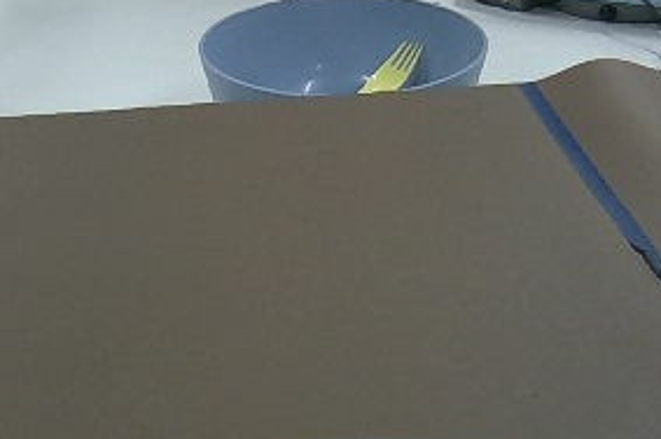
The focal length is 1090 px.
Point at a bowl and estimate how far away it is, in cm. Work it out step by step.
Position in the image: (316, 43)
Opposite edges: (199, 52), (484, 36)
Size in pixels = √((484 - 199)² + (52 - 36)²) = 285 px
Real size ≈ 19.7 cm
Depth = focal length × real size / size in pixels = 1090 × 19.7 / 285 = 75.3 cm
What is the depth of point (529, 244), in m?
0.505
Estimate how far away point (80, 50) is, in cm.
100.8
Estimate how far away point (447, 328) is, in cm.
45.1
